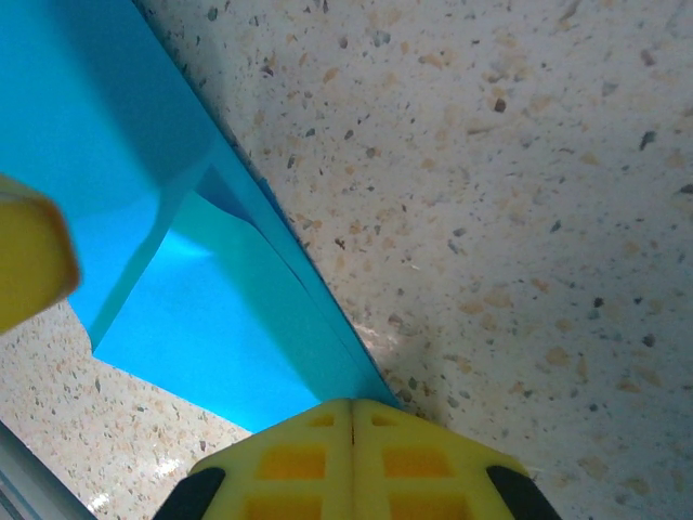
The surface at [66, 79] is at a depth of 13.2 cm.
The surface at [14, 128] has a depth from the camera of 15.0 cm.
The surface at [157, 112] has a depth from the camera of 11.3 cm.
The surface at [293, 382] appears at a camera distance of 10.0 cm.
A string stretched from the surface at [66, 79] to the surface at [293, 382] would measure 11.9 cm.
